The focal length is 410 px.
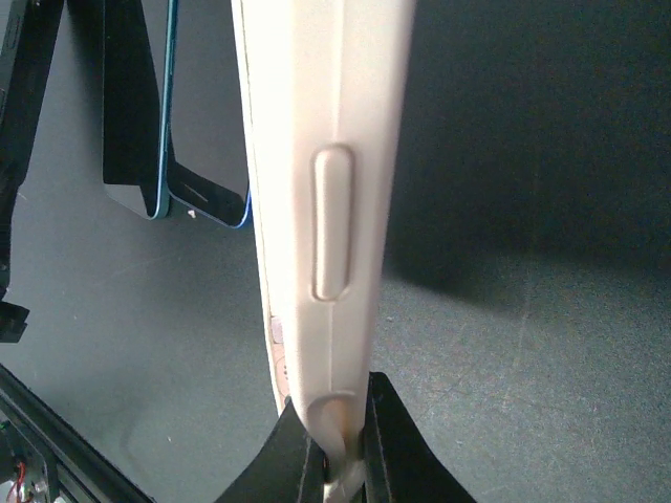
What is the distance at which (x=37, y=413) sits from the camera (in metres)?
0.44

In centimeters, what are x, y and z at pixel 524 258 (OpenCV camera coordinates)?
(6.1, 0.2, 12.8)

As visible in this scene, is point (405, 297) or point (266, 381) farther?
point (266, 381)

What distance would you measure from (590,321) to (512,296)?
23mm

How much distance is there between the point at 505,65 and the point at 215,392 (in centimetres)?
21.6

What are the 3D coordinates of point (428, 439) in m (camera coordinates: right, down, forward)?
(0.037, 0.072, 0.158)

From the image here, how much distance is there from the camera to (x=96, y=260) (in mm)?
308

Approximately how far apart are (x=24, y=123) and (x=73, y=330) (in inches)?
7.38

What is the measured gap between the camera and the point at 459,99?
0.13 meters

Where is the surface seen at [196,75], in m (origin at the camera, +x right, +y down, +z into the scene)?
(-0.066, -0.087, 0.200)

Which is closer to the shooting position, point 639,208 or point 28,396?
point 639,208

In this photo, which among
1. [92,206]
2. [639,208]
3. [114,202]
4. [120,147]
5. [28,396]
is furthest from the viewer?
[28,396]

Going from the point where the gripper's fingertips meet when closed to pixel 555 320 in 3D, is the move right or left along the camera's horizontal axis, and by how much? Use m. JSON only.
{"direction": "right", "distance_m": 0.066}

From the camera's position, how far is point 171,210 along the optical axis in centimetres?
24.0

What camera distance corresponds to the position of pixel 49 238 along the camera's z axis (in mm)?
360

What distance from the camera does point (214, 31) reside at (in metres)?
0.19

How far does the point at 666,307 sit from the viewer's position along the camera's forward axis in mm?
109

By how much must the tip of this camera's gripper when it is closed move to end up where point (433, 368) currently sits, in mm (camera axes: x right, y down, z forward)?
(35, 10, 57)

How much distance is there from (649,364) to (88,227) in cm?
34.0

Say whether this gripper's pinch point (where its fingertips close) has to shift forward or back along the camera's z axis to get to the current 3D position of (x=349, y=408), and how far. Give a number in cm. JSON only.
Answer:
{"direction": "back", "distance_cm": 3.0}

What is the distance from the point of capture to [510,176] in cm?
12.7

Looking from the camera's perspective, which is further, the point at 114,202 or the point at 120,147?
the point at 114,202

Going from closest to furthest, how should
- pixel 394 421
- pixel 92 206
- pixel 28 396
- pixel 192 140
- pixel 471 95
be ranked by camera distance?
pixel 394 421 → pixel 471 95 → pixel 192 140 → pixel 92 206 → pixel 28 396

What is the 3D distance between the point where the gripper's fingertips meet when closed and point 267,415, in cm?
13.3

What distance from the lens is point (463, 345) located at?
0.472 feet

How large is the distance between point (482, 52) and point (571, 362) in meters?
0.10

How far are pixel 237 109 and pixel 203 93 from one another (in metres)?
0.03
